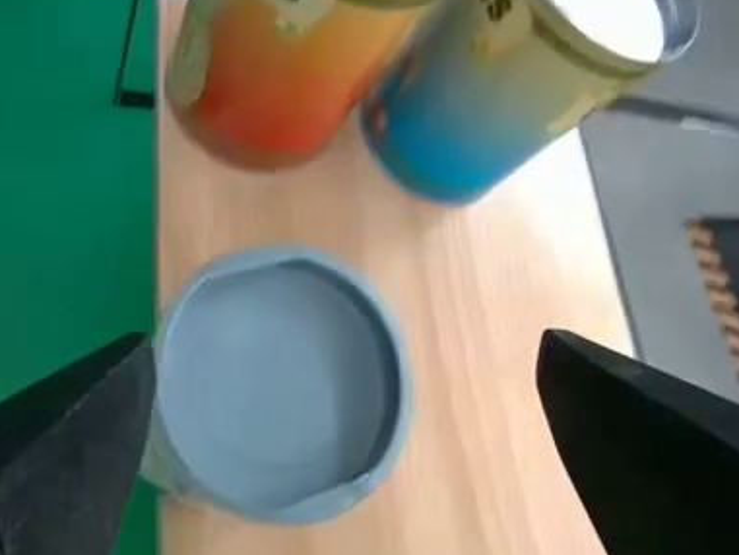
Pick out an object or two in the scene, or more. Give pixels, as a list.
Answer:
- grey-topped can (278,389)

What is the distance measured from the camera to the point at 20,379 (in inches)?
11.45

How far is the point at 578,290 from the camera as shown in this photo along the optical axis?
10.40 inches

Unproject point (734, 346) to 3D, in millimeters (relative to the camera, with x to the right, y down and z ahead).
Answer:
(1006, 190, 1873)

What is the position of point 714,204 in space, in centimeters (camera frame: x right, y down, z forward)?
(104.8, -22.4, 204.7)

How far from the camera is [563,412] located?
0.10 metres

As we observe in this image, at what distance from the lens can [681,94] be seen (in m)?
2.17

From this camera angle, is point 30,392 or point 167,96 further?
point 167,96

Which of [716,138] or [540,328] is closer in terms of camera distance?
[540,328]

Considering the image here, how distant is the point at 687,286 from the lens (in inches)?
73.49

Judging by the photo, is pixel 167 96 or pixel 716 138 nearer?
pixel 167 96

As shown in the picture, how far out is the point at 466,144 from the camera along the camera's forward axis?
0.20 meters

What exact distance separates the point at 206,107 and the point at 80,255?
0.555 feet

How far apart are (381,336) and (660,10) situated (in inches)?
4.29

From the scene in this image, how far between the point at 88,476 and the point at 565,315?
21.3 centimetres

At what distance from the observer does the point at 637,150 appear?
1.96 meters

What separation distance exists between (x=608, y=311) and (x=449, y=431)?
0.09 meters

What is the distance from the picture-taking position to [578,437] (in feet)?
0.32
